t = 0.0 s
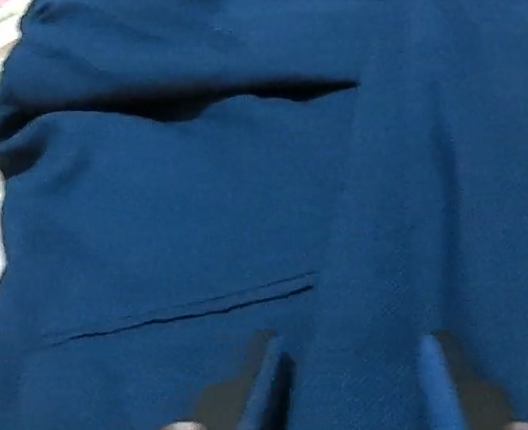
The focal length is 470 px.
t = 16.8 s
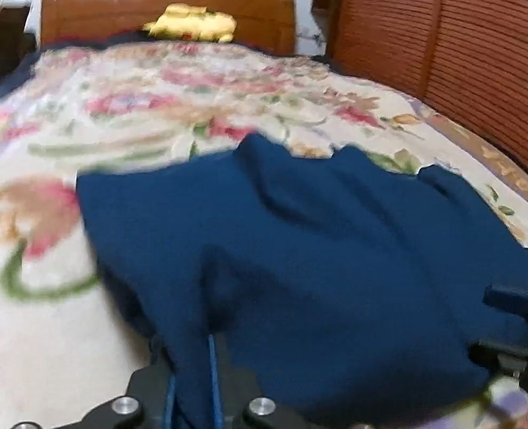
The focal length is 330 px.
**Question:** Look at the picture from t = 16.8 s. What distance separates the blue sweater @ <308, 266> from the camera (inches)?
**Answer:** I'd say 7.8 in.

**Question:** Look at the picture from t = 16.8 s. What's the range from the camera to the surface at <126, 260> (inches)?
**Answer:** Maybe 6.9 in.

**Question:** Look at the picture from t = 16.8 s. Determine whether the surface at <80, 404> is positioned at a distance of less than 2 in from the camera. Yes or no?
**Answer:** No

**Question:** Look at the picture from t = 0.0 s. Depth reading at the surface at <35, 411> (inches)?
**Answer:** 4.6 in or so.

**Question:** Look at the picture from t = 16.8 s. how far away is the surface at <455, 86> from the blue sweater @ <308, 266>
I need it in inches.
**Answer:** Best guess: 45.3 in.

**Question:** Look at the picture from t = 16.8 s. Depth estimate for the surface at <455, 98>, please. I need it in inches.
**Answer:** Roughly 38.8 in.

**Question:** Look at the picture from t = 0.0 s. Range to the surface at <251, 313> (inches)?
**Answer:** I'd say 5.3 in.

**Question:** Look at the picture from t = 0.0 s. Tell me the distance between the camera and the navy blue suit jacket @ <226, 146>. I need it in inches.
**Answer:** I'd say 7.4 in.

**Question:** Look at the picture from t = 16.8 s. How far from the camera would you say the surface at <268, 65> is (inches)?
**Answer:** It's about 53.3 in away.

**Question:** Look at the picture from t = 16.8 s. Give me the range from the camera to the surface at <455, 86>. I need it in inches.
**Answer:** Looks like 38.4 in.

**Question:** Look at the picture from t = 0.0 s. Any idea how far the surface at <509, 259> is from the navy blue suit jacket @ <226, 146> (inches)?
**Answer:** I'd say 4.6 in.

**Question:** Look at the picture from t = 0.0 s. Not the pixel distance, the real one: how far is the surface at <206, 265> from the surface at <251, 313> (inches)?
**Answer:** approx 1.0 in

